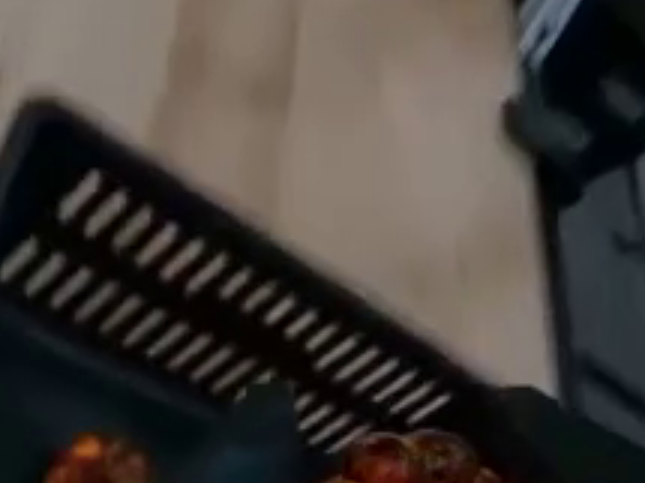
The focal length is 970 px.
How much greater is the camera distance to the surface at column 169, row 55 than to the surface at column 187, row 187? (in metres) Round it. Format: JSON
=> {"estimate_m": 0.11}
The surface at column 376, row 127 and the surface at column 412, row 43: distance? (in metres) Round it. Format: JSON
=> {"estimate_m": 0.07}
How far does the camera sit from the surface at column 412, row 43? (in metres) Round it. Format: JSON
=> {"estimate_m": 0.44}
